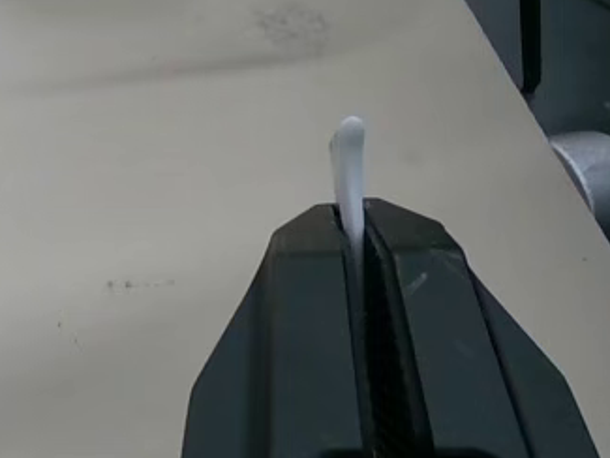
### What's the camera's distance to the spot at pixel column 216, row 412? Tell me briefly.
It's 6.6 cm away.

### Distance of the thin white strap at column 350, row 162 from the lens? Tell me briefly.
9.1 cm.

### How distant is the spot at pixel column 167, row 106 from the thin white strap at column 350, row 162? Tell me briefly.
Close to 16.2 cm.

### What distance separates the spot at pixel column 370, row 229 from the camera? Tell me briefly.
I'd say 8.5 cm.

